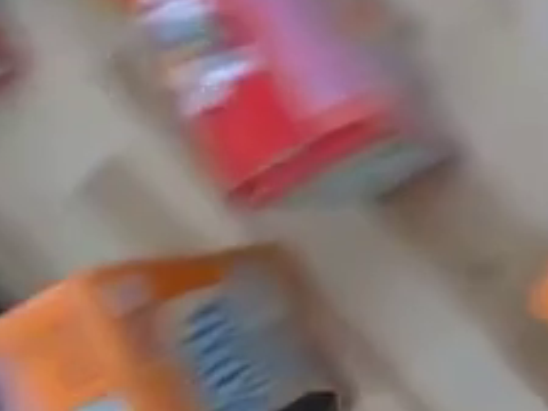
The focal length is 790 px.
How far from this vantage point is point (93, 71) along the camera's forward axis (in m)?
0.344

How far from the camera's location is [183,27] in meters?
0.190

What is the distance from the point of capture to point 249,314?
277mm

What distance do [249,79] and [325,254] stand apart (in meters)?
0.136

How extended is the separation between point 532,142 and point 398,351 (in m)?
0.095

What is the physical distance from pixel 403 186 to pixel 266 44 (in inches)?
4.97

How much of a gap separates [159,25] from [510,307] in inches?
6.45

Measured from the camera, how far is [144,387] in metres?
0.209

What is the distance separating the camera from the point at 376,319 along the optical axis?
30.3 centimetres

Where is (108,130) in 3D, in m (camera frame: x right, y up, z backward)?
(-0.063, 0.029, -0.343)

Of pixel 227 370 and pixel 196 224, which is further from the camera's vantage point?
pixel 196 224

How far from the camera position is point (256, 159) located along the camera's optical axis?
0.608 feet

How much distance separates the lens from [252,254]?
0.305 meters

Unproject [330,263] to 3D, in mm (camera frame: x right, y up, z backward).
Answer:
(22, -23, -310)

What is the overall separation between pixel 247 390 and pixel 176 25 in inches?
4.44

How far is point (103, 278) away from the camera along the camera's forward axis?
0.225m

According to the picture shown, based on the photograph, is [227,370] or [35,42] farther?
[35,42]

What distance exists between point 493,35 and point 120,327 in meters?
0.166

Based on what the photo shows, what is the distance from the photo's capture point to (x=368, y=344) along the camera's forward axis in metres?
0.304

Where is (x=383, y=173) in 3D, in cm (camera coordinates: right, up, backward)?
(3.7, 1.0, -26.3)
